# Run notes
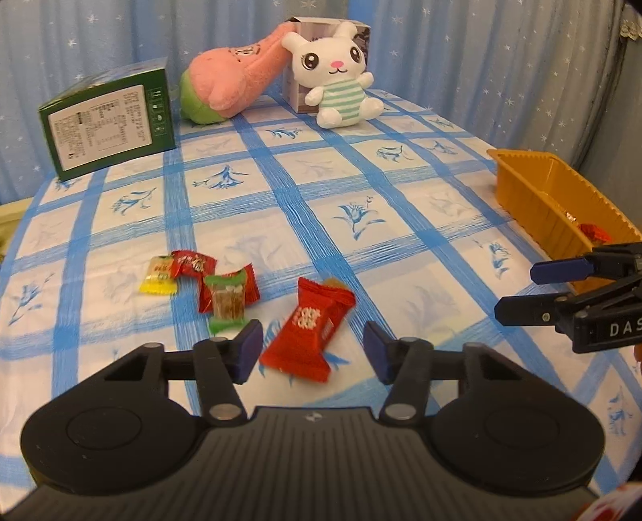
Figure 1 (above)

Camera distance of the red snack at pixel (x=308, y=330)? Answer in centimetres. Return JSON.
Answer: {"estimate_cm": 18}
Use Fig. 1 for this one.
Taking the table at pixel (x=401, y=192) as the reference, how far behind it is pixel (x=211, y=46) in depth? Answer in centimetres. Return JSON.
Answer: {"estimate_cm": 24}
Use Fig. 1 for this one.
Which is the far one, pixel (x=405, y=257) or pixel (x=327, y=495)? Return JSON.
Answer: {"estimate": "pixel (x=405, y=257)"}
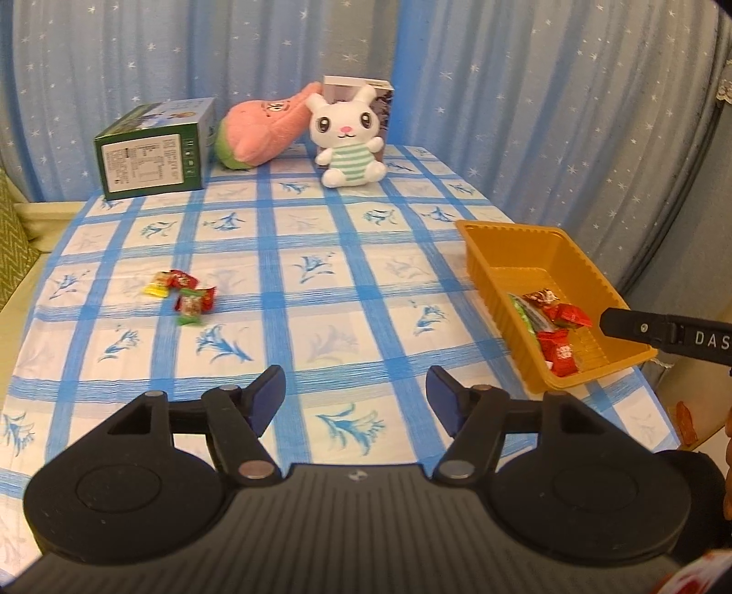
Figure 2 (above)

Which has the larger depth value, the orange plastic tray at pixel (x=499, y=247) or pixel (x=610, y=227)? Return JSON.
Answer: {"estimate": "pixel (x=610, y=227)"}
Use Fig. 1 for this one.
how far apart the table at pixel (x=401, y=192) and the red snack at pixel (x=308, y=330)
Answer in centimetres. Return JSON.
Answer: {"estimate_cm": 23}
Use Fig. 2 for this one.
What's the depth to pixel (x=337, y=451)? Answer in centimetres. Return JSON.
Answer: {"estimate_cm": 27}
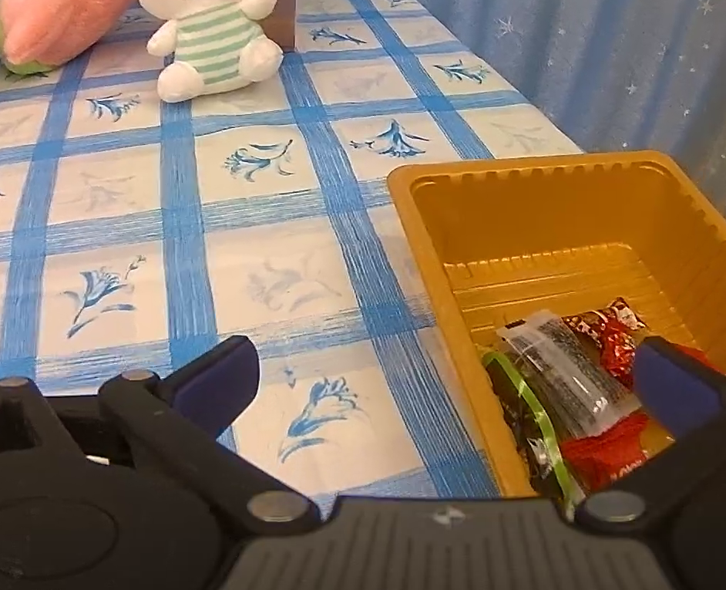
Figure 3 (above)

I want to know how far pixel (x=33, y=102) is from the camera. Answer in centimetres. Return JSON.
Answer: {"estimate_cm": 47}
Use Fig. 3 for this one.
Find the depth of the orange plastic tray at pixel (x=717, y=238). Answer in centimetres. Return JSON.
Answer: {"estimate_cm": 32}
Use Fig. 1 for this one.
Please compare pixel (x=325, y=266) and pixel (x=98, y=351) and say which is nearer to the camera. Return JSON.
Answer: {"estimate": "pixel (x=98, y=351)"}
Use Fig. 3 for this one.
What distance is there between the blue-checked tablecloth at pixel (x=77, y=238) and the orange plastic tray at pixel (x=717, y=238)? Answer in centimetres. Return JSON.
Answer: {"estimate_cm": 43}
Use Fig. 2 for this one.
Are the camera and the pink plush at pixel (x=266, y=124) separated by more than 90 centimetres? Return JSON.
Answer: {"estimate": false}
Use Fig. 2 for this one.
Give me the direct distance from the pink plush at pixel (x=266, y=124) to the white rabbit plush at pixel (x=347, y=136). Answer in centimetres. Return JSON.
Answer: {"estimate_cm": 16}
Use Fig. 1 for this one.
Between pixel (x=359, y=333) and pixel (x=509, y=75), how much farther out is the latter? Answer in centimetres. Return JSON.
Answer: {"estimate_cm": 51}
